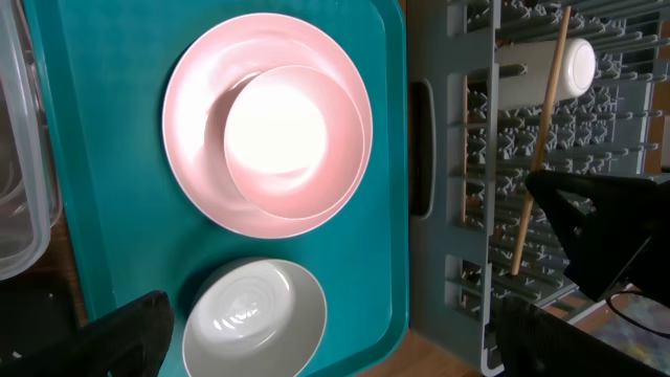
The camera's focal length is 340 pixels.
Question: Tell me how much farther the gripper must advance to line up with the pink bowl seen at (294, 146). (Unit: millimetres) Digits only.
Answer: 226

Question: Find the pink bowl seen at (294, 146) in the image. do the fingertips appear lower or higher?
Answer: lower

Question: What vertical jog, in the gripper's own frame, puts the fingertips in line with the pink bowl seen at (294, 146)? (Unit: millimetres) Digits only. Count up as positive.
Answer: -29

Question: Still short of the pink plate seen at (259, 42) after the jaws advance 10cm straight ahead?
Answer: yes

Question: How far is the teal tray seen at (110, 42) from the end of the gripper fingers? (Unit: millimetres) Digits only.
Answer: 252

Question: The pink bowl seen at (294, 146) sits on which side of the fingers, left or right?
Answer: left

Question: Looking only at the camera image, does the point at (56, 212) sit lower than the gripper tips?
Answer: no

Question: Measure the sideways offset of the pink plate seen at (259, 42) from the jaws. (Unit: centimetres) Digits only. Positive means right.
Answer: -6.4

